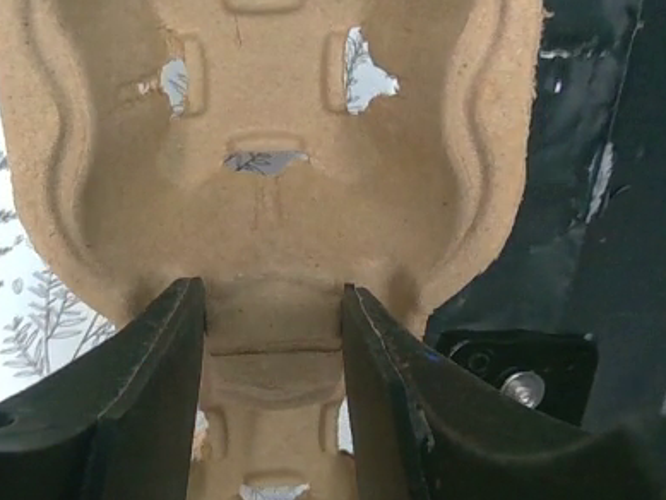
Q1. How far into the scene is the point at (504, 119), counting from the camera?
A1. 13.3 cm.

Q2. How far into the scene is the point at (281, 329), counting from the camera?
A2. 16.3 cm.

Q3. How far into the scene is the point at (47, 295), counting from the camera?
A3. 22.4 cm.

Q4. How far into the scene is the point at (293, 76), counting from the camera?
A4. 16.7 cm.

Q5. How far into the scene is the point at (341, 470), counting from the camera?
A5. 19.3 cm.

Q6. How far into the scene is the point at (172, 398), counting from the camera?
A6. 10.5 cm.

